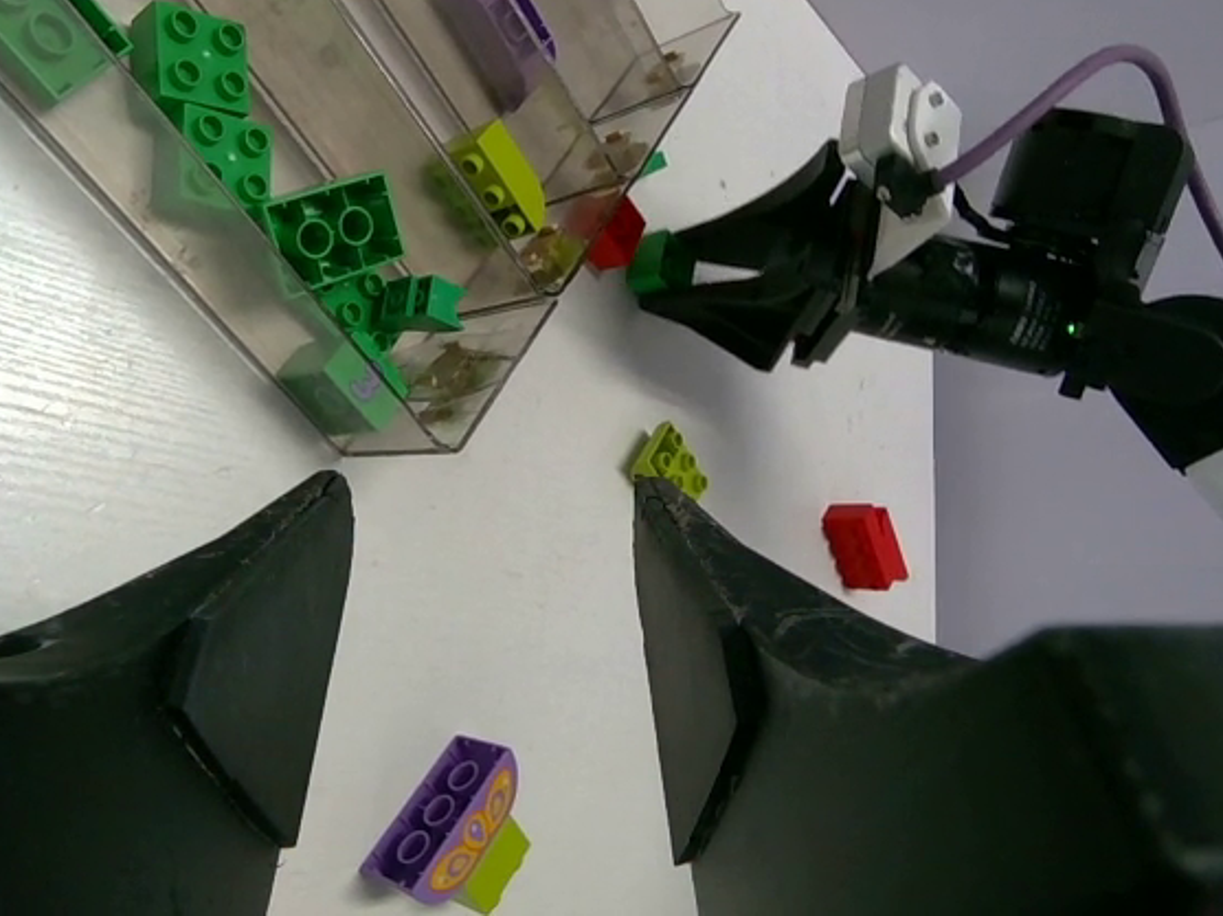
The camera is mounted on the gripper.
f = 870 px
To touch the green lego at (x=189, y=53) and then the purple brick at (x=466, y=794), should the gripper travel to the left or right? Right
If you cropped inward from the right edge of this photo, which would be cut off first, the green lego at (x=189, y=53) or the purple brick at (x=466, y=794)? The purple brick
